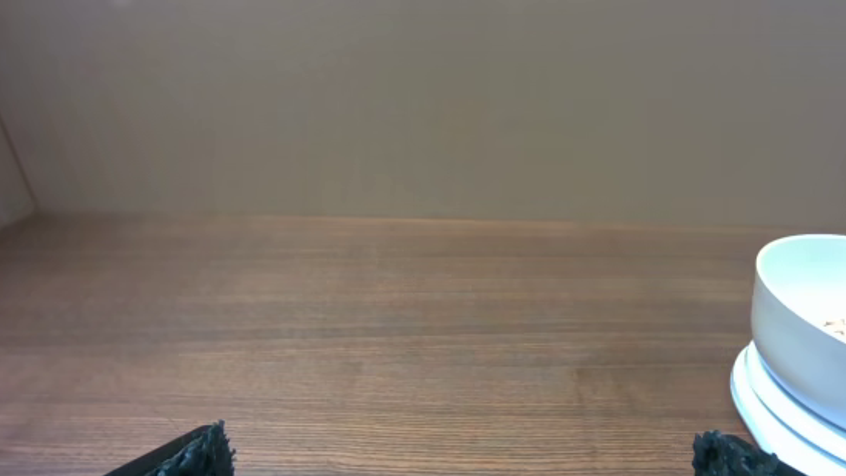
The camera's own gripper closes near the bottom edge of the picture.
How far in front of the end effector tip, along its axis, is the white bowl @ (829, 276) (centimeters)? 25.3
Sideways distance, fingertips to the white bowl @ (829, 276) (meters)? right 0.256
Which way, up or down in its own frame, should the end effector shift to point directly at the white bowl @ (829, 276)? down
